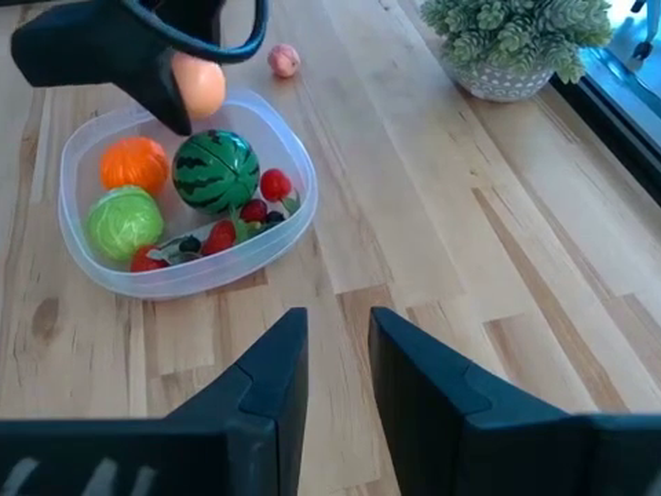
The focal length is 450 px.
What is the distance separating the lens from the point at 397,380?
3.28 inches

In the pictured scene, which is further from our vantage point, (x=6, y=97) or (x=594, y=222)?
(x=6, y=97)

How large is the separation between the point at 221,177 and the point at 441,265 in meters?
0.170

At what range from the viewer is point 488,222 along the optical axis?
1.187 feet

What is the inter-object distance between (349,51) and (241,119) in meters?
0.203

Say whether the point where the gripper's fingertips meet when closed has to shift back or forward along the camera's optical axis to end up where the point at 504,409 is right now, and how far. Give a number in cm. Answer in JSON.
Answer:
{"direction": "back", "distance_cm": 4.8}

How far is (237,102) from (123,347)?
0.657ft

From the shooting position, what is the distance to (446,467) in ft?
0.208

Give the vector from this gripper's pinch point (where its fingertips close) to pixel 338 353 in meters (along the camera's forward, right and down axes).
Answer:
(0.181, 0.001, 0.049)

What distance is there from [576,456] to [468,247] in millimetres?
319

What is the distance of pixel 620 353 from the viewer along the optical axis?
0.303 metres

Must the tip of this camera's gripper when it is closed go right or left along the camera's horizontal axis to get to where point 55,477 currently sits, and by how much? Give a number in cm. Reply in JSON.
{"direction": "left", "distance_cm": 2.6}

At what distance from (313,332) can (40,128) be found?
32.3 cm

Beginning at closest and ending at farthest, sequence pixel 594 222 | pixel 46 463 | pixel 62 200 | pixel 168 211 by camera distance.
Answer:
pixel 46 463 < pixel 62 200 < pixel 168 211 < pixel 594 222

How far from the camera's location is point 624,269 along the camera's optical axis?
1.123 ft

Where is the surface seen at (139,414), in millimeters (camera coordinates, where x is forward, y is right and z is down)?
(260, -114, 99)

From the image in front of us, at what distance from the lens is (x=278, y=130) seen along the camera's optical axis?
1.111 ft

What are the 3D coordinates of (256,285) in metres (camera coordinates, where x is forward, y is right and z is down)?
(0.316, -0.053, 0.027)

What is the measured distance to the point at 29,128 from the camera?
398mm

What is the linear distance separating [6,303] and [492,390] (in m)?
0.339

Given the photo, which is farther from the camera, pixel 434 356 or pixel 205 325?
pixel 205 325

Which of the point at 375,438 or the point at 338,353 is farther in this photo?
the point at 338,353

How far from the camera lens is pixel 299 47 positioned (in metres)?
0.493

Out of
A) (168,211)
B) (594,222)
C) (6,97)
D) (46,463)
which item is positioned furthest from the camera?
(6,97)

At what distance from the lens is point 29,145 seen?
38.5cm

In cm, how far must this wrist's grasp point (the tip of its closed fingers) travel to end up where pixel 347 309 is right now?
20.1

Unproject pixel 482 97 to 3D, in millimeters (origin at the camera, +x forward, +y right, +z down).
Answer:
(438, 144, -144)
